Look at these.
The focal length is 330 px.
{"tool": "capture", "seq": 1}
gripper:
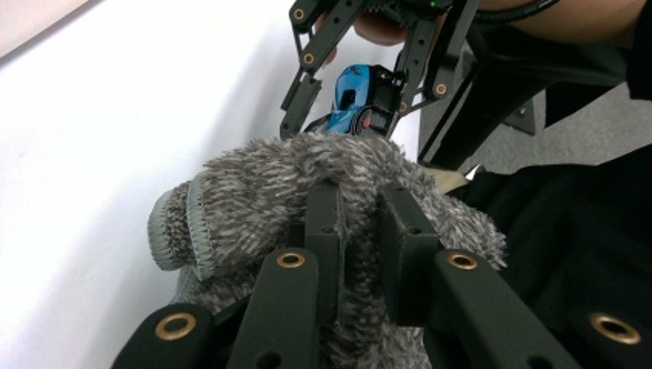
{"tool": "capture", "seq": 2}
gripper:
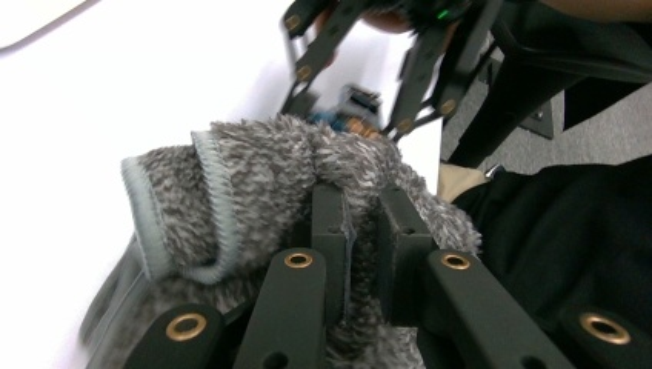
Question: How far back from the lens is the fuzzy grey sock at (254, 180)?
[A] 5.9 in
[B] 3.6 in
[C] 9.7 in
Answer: [B]

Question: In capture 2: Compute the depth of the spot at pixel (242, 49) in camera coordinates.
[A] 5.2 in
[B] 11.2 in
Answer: [B]

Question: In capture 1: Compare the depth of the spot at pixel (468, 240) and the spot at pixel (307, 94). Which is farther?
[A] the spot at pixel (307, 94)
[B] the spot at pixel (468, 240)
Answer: [A]

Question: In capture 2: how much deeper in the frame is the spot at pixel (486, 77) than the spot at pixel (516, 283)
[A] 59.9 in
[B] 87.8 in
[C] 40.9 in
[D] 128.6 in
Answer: [C]

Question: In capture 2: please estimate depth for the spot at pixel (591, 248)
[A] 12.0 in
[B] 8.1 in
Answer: [A]

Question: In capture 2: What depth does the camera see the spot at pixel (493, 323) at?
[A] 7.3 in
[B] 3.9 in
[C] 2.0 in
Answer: [C]

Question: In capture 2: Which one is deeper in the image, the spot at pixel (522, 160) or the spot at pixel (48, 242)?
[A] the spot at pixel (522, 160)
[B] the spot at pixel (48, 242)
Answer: [A]

